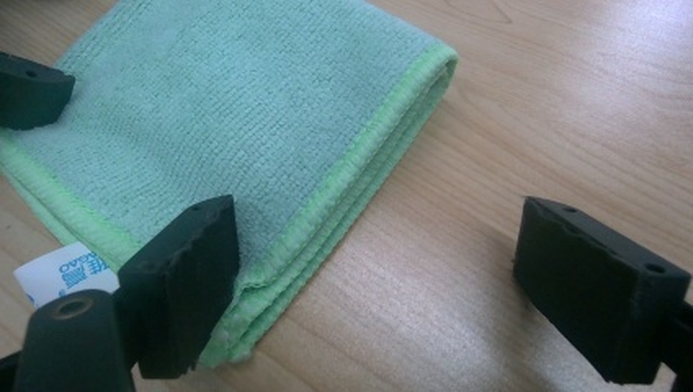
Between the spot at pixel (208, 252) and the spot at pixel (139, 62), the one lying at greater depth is the spot at pixel (139, 62).
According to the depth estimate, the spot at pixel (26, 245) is 11.0 centimetres from the camera.
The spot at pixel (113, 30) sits 12.2 centimetres from the camera.
